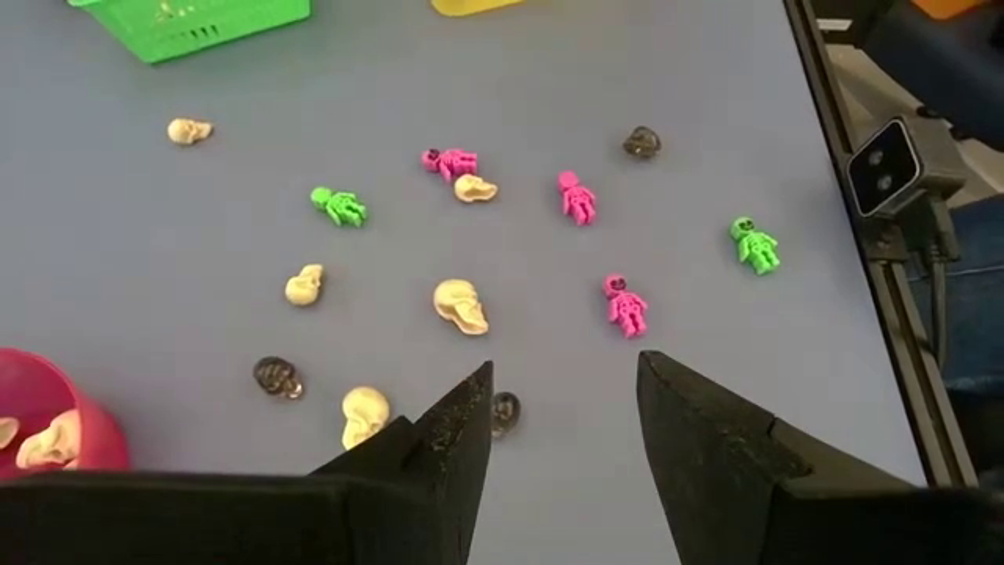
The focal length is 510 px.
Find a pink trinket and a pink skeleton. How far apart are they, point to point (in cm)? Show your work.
Pink trinket: pixel (455, 162), depth ≈ 31.3 cm
Pink skeleton: pixel (629, 306), depth ≈ 26.6 cm
Gap in the image plane ≈ 12.9 cm
Depth gap = 31.3 - 26.6 = 4.7 cm
Distance = √(gap in the image plane² + depth gap²) = √(12.9² + 4.7²) = 13.7 cm
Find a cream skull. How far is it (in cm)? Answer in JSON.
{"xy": [364, 405], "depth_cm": 23.6}
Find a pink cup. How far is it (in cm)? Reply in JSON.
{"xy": [40, 393], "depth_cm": 23.8}
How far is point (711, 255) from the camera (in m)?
0.29
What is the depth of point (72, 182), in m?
0.32
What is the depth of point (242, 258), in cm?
29.1
